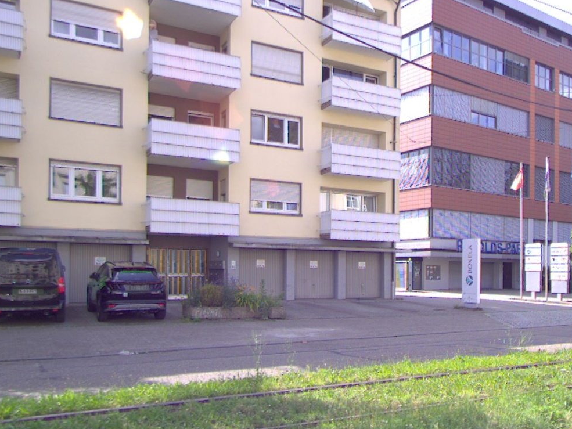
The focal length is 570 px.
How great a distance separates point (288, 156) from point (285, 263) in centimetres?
450

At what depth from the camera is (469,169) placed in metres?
42.5

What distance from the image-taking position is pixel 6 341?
12710 millimetres

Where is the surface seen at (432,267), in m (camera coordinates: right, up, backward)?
(10.94, -3.75, -41.54)

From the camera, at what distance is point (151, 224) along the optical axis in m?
21.7

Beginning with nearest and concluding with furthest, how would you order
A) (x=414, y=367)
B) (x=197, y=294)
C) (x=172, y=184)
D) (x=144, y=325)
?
(x=414, y=367), (x=144, y=325), (x=197, y=294), (x=172, y=184)

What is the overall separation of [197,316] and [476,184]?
3161 centimetres

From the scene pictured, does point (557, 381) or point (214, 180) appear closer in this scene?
point (557, 381)

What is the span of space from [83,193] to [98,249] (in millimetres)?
2069

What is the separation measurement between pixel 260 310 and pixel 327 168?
31.2 ft

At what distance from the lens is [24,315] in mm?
16594

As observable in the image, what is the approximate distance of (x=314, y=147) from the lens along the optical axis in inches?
1025

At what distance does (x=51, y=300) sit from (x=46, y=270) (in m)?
0.80

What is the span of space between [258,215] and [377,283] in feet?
23.1

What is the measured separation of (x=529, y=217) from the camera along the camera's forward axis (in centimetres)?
4613

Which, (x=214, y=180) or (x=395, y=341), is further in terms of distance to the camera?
(x=214, y=180)

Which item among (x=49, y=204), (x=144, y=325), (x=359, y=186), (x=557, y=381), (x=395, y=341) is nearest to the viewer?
(x=557, y=381)

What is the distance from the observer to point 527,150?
4632 centimetres

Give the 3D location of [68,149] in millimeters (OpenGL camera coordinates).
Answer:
(-7810, 2207, -21649)

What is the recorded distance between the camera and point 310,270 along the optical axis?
84.8ft

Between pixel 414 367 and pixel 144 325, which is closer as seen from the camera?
pixel 414 367

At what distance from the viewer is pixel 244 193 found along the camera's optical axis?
961 inches

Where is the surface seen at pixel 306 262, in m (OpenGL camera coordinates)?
(0.98, -2.09, -25.78)
